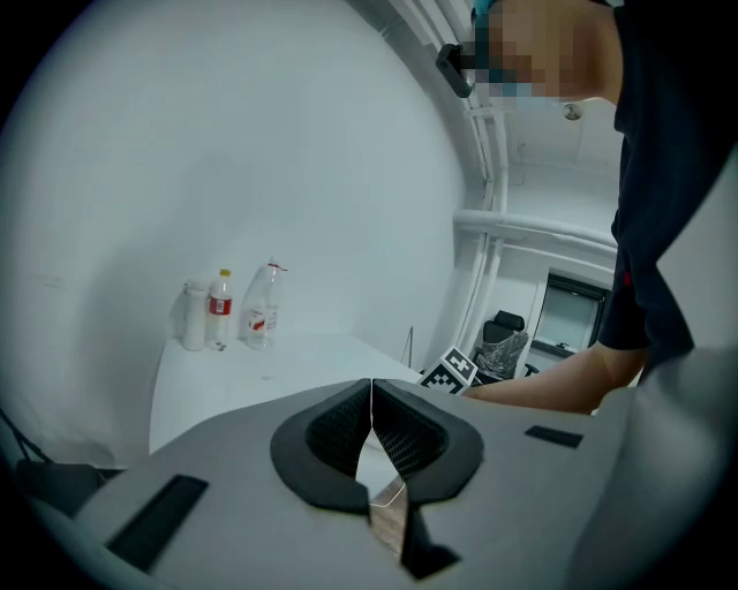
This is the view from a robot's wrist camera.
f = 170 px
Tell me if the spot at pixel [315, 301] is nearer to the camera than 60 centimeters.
Nope.
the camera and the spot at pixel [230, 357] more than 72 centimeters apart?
Nope.
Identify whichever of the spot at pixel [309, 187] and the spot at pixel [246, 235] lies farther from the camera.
spot at pixel [309, 187]
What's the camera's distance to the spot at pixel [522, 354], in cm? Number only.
158.9
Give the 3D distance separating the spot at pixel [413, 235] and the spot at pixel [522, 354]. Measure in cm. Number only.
188.6
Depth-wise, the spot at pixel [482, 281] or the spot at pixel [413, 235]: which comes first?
spot at pixel [413, 235]
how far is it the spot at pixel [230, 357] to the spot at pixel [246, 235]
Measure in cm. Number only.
38.5
